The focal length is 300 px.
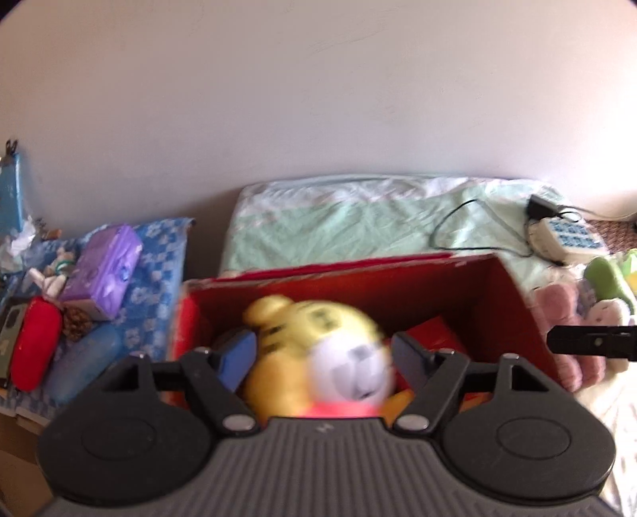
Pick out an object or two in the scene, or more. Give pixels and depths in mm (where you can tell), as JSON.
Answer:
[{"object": "blue checked cloth", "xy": [159, 271], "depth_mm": 419}, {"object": "power strip", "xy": [565, 235], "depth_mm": 425}, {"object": "purple pack", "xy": [104, 271], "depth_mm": 344}, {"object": "green quilt", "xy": [378, 223], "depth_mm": 481}, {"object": "green plush", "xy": [609, 278]}, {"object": "red case", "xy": [36, 342]}]

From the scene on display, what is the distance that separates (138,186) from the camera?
1.708 feet

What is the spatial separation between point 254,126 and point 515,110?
531mm

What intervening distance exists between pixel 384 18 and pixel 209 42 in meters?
0.29

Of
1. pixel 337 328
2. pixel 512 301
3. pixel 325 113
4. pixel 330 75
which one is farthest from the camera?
pixel 325 113

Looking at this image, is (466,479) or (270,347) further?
(270,347)

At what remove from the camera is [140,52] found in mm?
329

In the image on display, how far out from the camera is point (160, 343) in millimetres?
340

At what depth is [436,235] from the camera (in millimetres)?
460

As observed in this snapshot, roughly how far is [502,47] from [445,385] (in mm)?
606

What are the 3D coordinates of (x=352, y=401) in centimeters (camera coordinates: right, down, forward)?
(1.6, 9.2, 18.6)

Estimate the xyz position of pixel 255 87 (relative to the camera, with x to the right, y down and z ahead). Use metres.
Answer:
(-0.122, -0.300, 0.424)

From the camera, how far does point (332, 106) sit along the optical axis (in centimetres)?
46.6

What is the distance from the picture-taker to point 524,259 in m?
0.43

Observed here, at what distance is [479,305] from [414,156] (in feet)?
1.23

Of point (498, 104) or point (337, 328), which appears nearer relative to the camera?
point (337, 328)

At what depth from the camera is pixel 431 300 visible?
27.7 centimetres

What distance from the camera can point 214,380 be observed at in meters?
0.08
